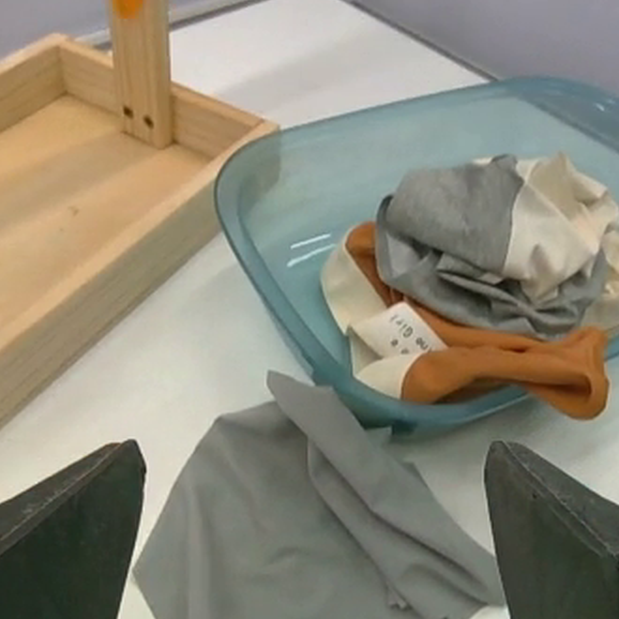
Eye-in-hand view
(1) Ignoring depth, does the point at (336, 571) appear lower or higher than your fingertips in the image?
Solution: The point at (336, 571) is lower in the image.
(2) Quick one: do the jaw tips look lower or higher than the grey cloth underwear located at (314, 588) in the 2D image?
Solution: The jaw tips are higher in the 2D image.
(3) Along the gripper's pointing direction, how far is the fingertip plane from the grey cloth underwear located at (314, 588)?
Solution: About 7.8 cm, forward only.
